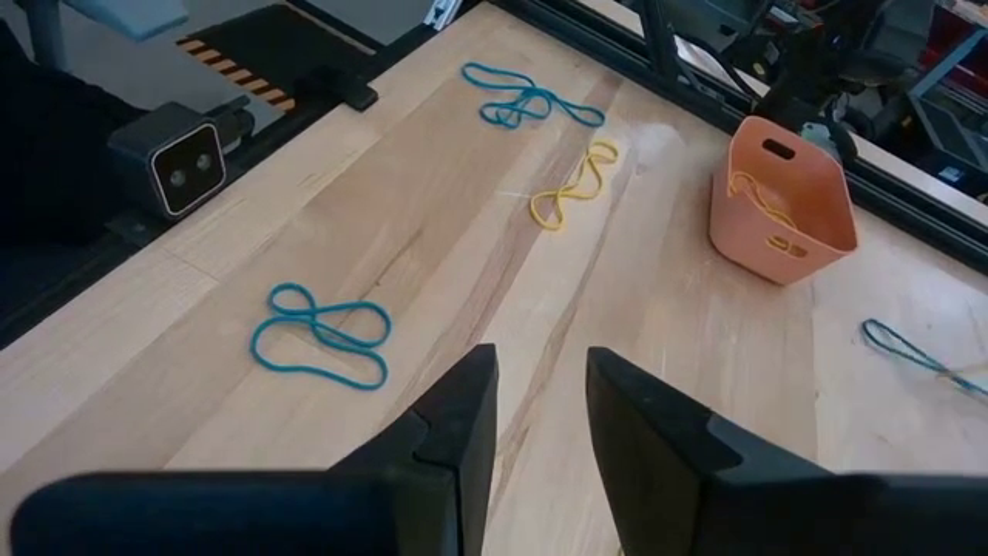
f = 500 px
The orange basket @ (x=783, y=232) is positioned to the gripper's right.
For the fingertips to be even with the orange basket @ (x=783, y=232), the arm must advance 0.27 m.
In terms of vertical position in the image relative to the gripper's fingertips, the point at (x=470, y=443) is further down.
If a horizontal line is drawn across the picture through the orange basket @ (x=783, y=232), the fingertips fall below it.
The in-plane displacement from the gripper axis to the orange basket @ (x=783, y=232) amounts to 0.21 m right and 0.04 m down.
